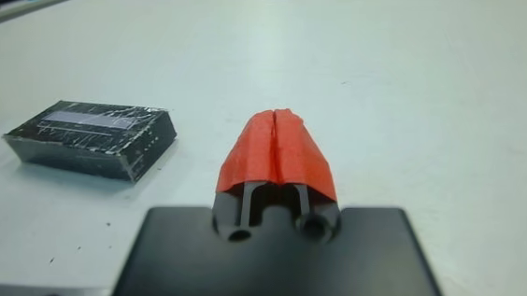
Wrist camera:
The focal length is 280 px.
1. Can you estimate how long the lid is? A rough figure will do. Spell it out.
Twelve centimetres.
2. Depth of the lid from the viewer? A rough figure will do. Spell it out.
Twenty centimetres.
